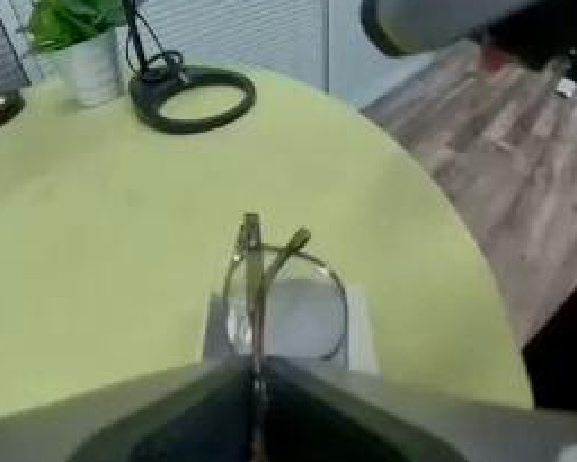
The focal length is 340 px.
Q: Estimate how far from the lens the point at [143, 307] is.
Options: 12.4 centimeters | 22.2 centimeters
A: 22.2 centimeters
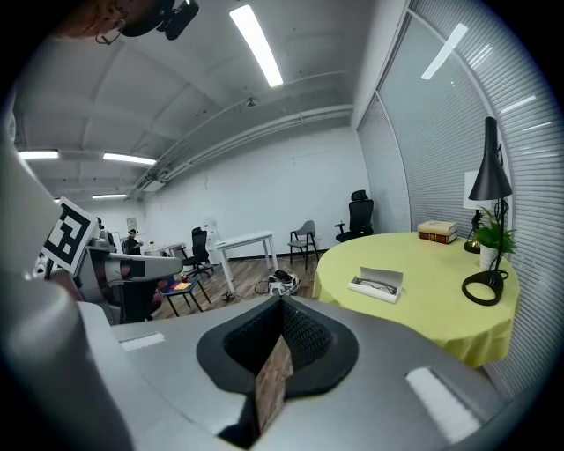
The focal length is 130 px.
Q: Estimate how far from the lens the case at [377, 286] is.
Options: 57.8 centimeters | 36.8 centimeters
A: 36.8 centimeters
